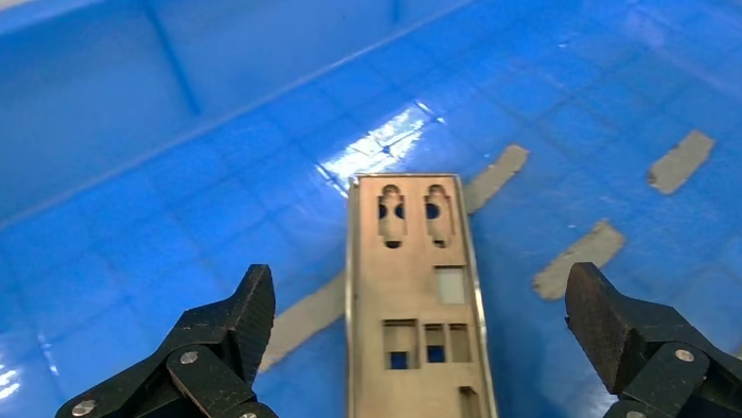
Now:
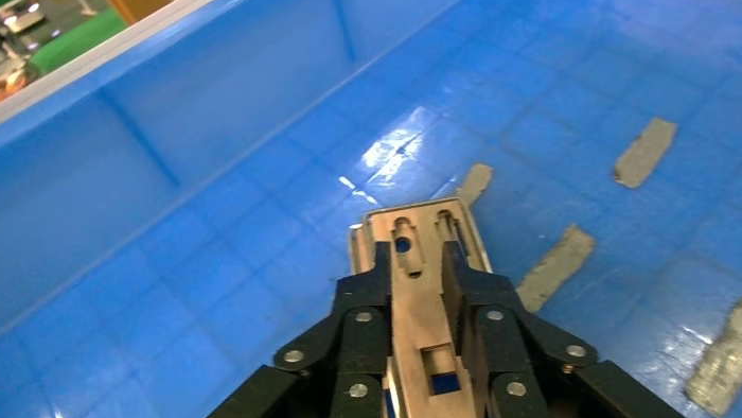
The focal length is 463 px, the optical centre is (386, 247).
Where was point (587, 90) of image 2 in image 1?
[629, 93]
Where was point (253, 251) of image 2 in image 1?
[269, 195]
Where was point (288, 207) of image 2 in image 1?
[311, 156]
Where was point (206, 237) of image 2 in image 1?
[220, 172]
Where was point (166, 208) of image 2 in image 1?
[181, 137]
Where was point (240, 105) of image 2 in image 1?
[276, 42]
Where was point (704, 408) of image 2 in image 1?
out of view
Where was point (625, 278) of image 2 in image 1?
[650, 279]
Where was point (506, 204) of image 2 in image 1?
[537, 189]
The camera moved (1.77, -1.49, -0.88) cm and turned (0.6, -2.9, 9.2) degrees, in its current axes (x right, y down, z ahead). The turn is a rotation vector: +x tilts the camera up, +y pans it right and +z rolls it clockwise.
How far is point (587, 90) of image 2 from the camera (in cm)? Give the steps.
Same point in image 1: (629, 93)
Lens distortion: small
With the camera's turn undone = (629, 93) rotated by (-0.6, 2.9, -9.2) degrees = (630, 55)
Shift in x = 630 − 587 = 43 px
Pixels from centre = 630 − 386 = 244 px
Depth = (focal length × move right − pixels from centre × move ahead) ÷ shift = (463 × 1.77 − 244 × (-0.88)) ÷ 43 = (819.51 − (-214.72)) ÷ 43 = 1034.23 ÷ 43 = 24.1 cm
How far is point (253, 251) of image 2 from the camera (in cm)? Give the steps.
Same point in image 1: (269, 195)
Lens distortion: small
With the camera's turn undone = (269, 195) rotated by (-0.6, 2.9, -9.2) degrees = (287, 218)
Shift in x = 287 − 253 = 34 px
Pixels from centre = 287 − 386 = -99 px
Depth = (focal length × move right − pixels from centre × move ahead) ÷ shift = (463 × 1.77 − (-99) × (-0.88)) ÷ 34 = (819.51 − 87.12) ÷ 34 = 732.39 ÷ 34 = 21.5 cm
